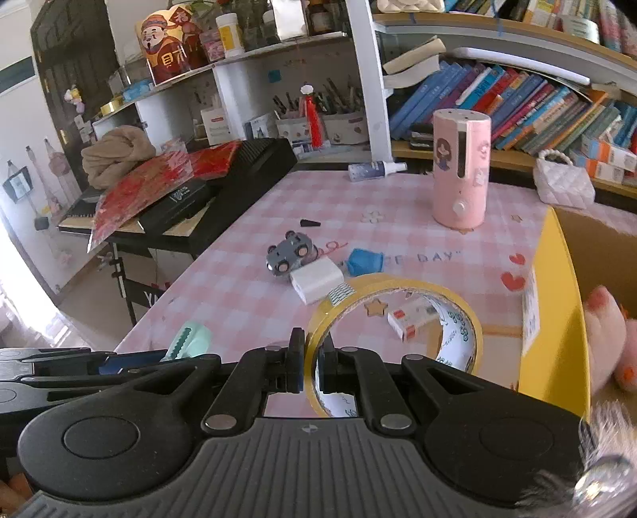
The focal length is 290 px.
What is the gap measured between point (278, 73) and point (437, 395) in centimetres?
98.1

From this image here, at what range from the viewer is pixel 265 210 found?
1.767ft

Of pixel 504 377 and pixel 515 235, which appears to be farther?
pixel 515 235

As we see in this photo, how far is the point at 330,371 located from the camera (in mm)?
91

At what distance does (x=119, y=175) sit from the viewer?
822mm

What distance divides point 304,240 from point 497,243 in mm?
266

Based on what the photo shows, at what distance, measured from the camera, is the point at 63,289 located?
5.972ft

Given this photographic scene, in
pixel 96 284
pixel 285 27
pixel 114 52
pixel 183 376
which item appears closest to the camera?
pixel 183 376

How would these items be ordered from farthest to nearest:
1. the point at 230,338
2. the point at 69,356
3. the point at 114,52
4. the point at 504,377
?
the point at 114,52 > the point at 230,338 > the point at 504,377 > the point at 69,356

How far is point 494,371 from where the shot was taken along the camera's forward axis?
0.22m

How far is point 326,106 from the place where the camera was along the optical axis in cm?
70.9

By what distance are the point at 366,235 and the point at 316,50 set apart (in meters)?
0.66

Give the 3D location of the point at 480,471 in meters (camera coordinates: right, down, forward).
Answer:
(0.032, 0.038, 0.037)

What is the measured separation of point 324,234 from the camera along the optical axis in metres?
0.44

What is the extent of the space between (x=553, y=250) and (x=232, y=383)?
260 mm

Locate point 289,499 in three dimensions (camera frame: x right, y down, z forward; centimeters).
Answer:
(-0.3, 3.7, 3.6)

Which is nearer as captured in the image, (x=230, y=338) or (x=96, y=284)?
(x=230, y=338)

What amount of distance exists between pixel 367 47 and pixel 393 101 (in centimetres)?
16.4

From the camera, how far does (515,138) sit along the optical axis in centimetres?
47.5

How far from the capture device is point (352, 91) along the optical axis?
2.264ft

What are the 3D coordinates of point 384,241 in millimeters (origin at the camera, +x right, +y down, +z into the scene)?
(106, -32, 400)

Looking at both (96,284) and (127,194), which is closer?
(127,194)

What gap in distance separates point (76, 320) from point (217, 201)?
184.1cm
